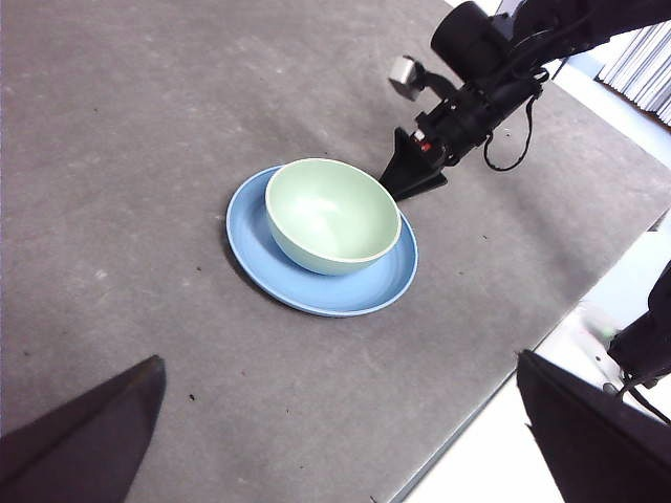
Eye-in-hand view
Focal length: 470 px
1. Relative to where the hand is now, is the bowl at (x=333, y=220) left or right?
(A) left
(B) right
(A) left
2. Could you work out how far sideways the hand has to go to line up with the plate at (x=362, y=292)?
18 millimetres right
3. Robot, how far forward along the gripper's axis is the bowl from your fingertips?
(A) 400 millimetres
(B) 1502 millimetres
(C) 775 millimetres
(A) 400 millimetres
